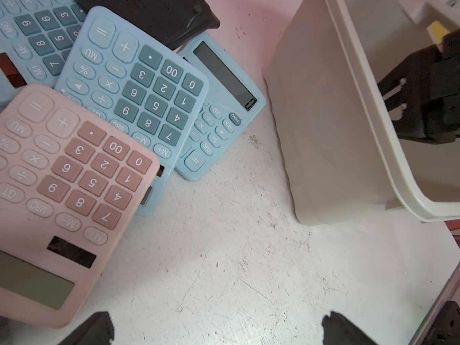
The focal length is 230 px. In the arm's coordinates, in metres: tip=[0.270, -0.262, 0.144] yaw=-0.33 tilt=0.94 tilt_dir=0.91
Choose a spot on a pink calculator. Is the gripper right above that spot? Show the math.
Pink calculator: pixel (30, 195)
Where the gripper would land: (155, 311)
Offset right in the picture ~ -0.105 m
Offset up in the picture ~ 0.076 m
Picture right, in the arm's axes = (cos(yaw), sin(yaw)) = (cos(-0.33), sin(-0.33)) = (0.946, -0.324)
Picture up, in the arm's axes = (-sin(yaw), cos(yaw)) = (0.324, 0.946)
Move = offset right * picture right + offset up * picture up = -0.105 * (0.946, -0.324) + 0.076 * (0.324, 0.946) = (-0.075, 0.106) m
Target = tip + move = (0.270, -0.262) + (-0.075, 0.106) = (0.195, -0.156) m
Length of the move = sqrt((-0.075)**2 + 0.106**2) = 0.130 m
Lined up (within 0.02 m)? 0.130 >= 0.02, so no
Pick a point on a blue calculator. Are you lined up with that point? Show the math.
Blue calculator: pixel (135, 89)
Where the gripper would land: (155, 311)
Offset right in the picture ~ -0.046 m
Offset up in the picture ~ 0.175 m
Picture right, in the arm's axes = (cos(yaw), sin(yaw)) = (cos(-0.33), sin(-0.33)) = (0.946, -0.324)
Picture up, in the arm's axes = (-sin(yaw), cos(yaw)) = (0.324, 0.946)
Move = offset right * picture right + offset up * picture up = -0.046 * (0.946, -0.324) + 0.175 * (0.324, 0.946) = (0.013, 0.180) m
Target = tip + move = (0.270, -0.262) + (0.013, 0.180) = (0.283, -0.082) m
Length of the move = sqrt(0.013**2 + 0.180**2) = 0.180 m
Lined up (within 0.02 m)? 0.180 >= 0.02, so no
